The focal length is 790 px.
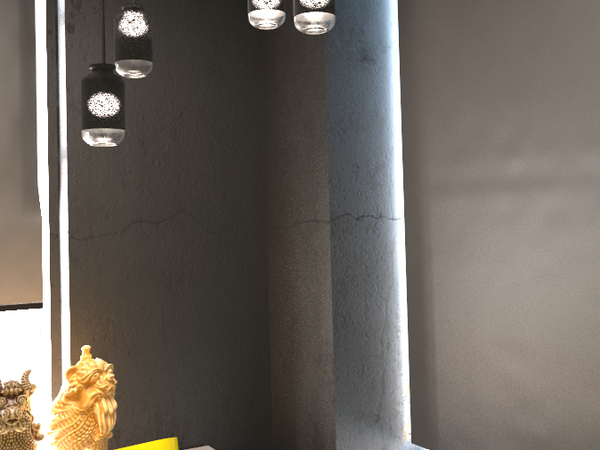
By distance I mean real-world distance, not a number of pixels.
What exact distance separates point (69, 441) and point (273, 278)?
1413 mm

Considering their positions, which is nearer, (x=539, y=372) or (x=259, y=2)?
(x=259, y=2)

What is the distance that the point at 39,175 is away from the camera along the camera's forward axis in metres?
4.28

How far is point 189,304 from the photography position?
4.24 meters

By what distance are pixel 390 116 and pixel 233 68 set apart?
37.5 inches

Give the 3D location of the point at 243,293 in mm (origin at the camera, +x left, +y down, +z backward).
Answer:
(314, 376, -4395)

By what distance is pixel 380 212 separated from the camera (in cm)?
402

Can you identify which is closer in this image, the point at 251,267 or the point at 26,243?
the point at 26,243

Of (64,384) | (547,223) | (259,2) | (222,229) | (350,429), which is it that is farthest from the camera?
(222,229)

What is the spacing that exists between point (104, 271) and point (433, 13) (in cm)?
209

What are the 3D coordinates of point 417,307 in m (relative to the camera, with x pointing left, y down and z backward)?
(-0.59, 0.41, -3.98)

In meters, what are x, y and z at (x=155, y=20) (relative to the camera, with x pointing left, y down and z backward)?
(0.77, -1.09, -4.14)

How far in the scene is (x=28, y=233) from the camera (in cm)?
403

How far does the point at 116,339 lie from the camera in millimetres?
4044

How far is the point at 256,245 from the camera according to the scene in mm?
4437

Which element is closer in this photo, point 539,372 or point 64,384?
point 539,372

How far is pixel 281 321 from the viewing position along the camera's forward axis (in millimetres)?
4342

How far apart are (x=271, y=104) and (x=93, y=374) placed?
5.80 feet

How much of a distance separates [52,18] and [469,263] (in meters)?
2.48

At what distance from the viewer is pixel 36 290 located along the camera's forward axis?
4.07m

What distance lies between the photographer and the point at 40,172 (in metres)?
4.26

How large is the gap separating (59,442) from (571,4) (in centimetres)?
284

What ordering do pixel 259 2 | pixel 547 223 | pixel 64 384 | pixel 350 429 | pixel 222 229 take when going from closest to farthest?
pixel 259 2, pixel 547 223, pixel 64 384, pixel 350 429, pixel 222 229
